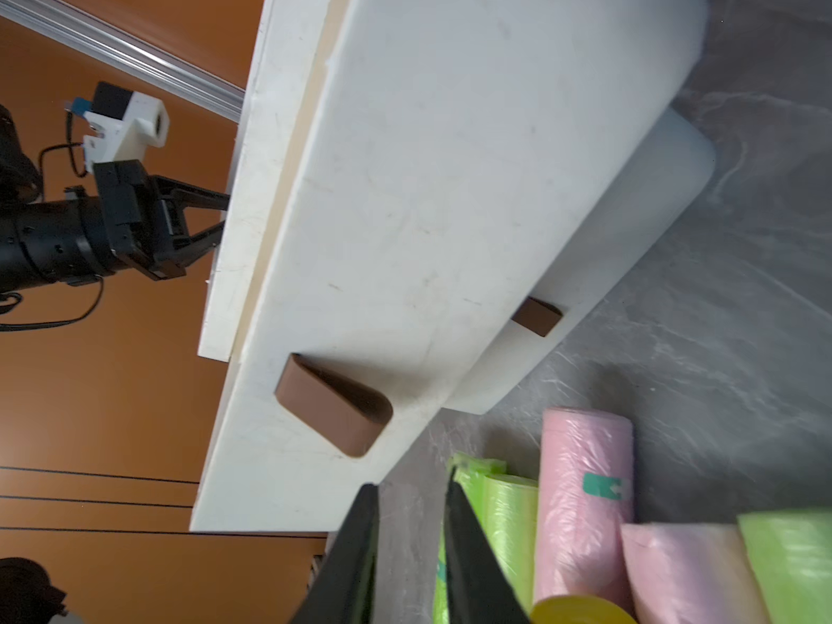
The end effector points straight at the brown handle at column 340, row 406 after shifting 23 mm left and 10 mm up.
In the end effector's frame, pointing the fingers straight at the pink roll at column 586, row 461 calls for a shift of 95 mm right and 72 mm down.
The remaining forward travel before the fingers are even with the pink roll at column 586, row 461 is 75 mm.
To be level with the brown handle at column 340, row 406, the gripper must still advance 24 mm.
